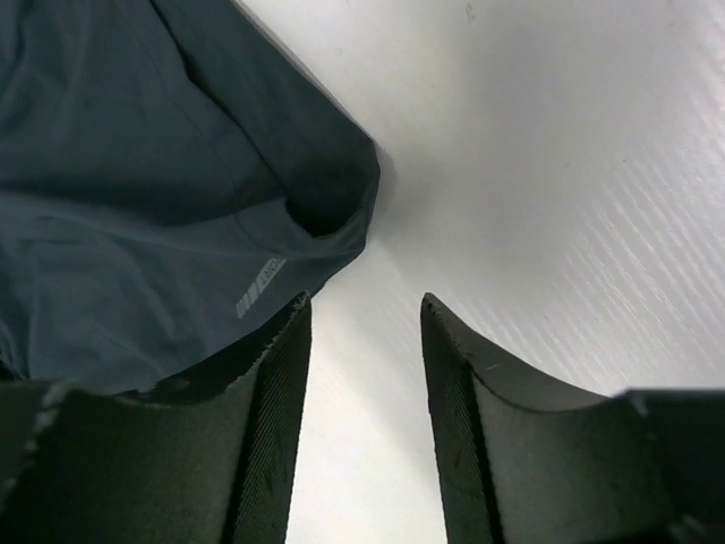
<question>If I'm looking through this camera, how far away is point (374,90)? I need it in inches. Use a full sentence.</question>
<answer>The estimated depth of point (374,90) from the camera is 7.4 inches.</answer>
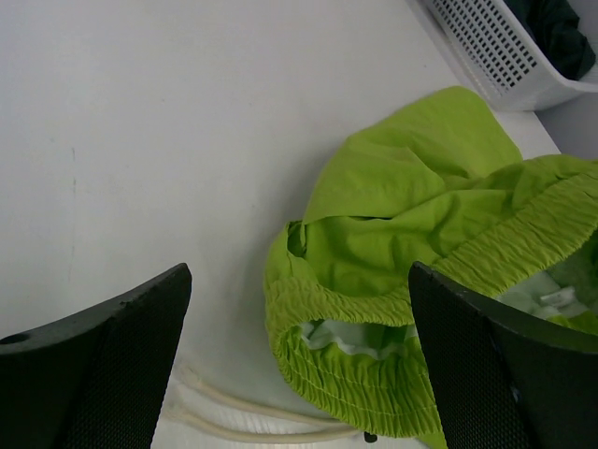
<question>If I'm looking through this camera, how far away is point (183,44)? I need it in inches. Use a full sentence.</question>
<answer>The estimated depth of point (183,44) from the camera is 13.4 inches.</answer>
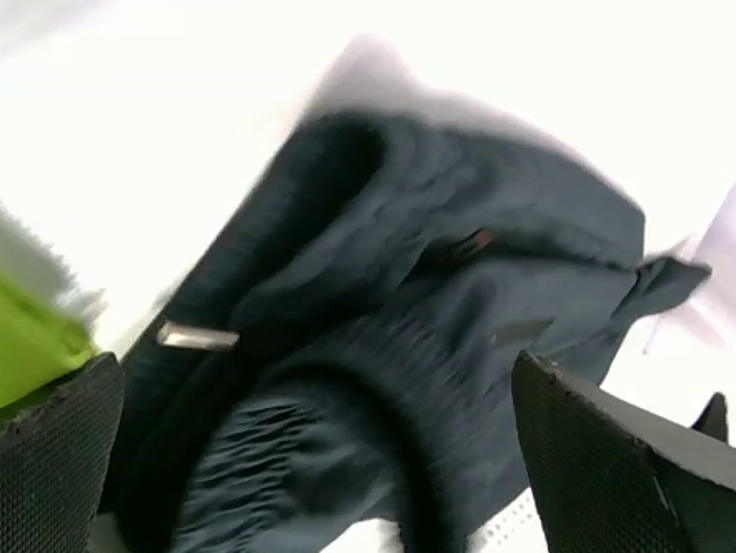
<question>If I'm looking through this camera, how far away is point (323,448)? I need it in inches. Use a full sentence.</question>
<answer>The estimated depth of point (323,448) from the camera is 7.8 inches.</answer>
